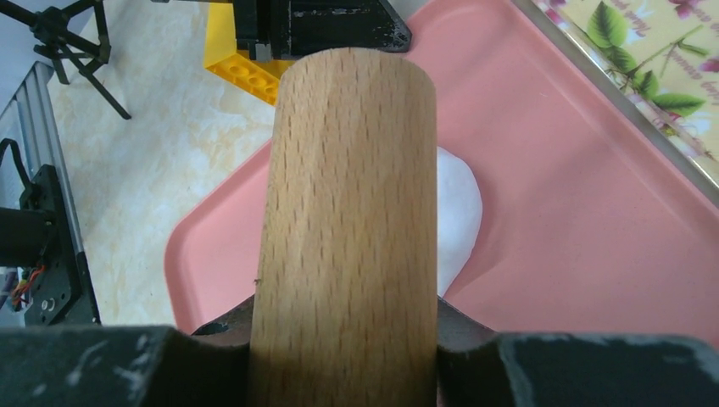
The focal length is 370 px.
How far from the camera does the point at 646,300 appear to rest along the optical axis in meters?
0.15

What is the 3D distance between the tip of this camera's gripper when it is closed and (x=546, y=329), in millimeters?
100

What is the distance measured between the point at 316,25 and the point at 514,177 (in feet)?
0.44

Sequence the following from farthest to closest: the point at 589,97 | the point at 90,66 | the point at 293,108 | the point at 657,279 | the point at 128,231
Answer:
the point at 90,66 > the point at 128,231 > the point at 589,97 > the point at 657,279 > the point at 293,108

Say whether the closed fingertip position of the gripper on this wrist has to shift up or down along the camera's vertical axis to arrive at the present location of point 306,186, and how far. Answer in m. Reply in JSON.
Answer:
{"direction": "up", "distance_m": 0.024}

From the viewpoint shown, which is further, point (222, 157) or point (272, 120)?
point (222, 157)

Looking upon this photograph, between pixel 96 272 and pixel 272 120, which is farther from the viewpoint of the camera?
pixel 96 272

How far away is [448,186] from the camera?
17.2 centimetres

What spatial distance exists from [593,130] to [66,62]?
2.076 ft

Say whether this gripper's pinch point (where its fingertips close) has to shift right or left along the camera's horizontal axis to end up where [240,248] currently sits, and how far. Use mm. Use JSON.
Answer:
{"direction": "left", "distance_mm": 85}

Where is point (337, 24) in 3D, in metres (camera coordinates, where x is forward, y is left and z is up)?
(0.203, 0.013, 0.101)

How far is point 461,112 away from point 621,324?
129mm

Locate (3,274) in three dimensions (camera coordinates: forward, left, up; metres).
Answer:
(0.445, 0.436, -0.084)

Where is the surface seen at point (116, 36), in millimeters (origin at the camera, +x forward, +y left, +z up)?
(441, 296, 206)

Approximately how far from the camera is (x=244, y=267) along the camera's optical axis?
0.882ft

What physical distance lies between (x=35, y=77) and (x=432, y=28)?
623 mm

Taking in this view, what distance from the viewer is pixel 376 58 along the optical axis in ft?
0.24

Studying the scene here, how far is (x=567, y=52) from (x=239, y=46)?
0.17m

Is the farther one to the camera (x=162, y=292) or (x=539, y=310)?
(x=162, y=292)

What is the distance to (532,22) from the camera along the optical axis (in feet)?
0.65

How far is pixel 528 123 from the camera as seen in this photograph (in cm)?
18.9

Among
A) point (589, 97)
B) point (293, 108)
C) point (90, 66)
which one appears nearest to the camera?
point (293, 108)

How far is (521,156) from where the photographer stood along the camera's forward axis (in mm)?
188

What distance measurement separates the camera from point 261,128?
289 millimetres

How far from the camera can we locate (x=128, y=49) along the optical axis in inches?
16.58

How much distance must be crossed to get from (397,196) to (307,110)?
2.5cm

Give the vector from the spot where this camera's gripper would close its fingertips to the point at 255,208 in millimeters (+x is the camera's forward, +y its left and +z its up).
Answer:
(125, 74, 19)
